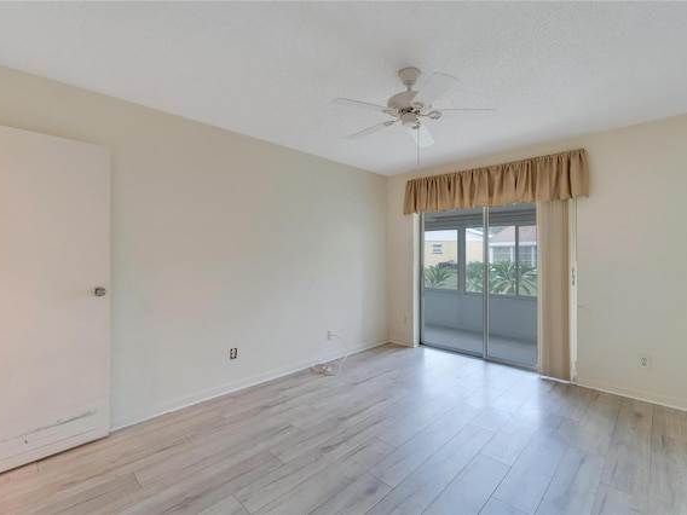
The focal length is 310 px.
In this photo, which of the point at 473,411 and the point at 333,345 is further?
the point at 333,345

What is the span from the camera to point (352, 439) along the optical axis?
2239 mm

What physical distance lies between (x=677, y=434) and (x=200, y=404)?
374 centimetres

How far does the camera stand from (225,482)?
6.08 feet

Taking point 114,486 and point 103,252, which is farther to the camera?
point 103,252

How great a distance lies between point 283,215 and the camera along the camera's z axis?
3.48 meters

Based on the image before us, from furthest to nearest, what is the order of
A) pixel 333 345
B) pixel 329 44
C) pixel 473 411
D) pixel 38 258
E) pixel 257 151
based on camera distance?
pixel 333 345 > pixel 257 151 > pixel 473 411 > pixel 38 258 > pixel 329 44

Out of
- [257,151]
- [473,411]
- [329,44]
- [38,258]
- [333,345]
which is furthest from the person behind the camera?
[333,345]

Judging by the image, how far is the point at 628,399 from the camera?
8.96ft

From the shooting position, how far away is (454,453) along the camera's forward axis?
2041 mm

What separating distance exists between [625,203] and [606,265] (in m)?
0.59

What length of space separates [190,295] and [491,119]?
305 centimetres

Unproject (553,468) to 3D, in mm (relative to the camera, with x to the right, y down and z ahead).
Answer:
(1291, 1294, 1868)

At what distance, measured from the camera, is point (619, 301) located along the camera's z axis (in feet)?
9.33

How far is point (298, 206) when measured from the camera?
361cm

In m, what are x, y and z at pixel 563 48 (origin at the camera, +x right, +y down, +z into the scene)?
(1.27, -1.20, 1.75)

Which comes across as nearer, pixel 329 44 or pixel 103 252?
pixel 329 44

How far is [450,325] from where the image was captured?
5.08 meters

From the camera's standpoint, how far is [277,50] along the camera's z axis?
6.07 feet

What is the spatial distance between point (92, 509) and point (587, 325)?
13.2 ft

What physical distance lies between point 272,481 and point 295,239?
7.58 ft

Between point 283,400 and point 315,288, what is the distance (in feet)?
4.38

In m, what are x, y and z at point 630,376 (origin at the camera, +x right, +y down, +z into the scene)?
(2.66, 1.10, 2.78)
